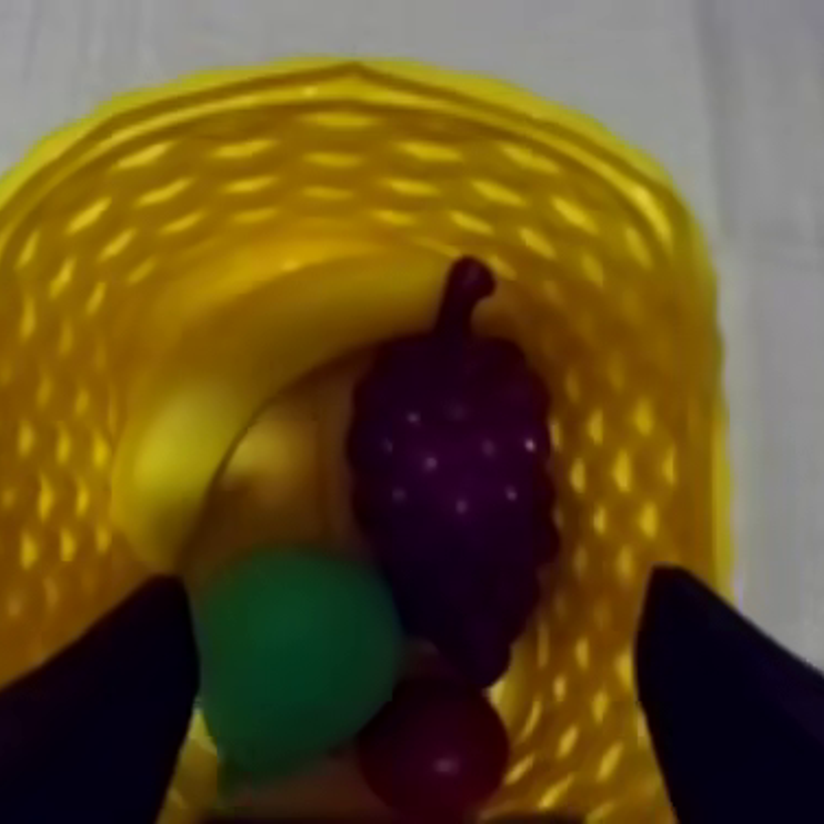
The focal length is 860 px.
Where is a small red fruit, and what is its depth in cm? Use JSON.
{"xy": [432, 752], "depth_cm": 21.6}
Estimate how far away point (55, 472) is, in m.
0.19
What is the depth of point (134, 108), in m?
0.17
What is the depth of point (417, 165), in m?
0.21
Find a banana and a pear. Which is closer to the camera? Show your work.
Banana: at (185, 439), depth ≈ 23.7 cm
Pear: at (292, 660), depth ≈ 21.0 cm
Comparison: 21.0 < 23.7
Closer to the camera: pear
